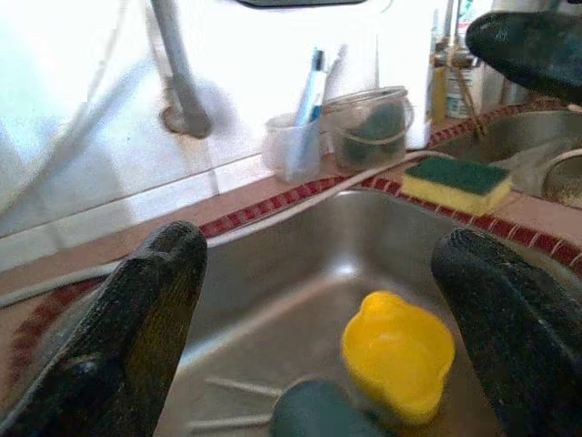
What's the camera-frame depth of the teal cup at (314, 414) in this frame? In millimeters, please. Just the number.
300
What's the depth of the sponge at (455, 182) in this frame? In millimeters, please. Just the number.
385
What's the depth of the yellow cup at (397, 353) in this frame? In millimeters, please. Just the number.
362
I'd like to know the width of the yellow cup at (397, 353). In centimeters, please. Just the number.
10.7
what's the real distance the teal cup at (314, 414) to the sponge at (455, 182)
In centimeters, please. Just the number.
26.4
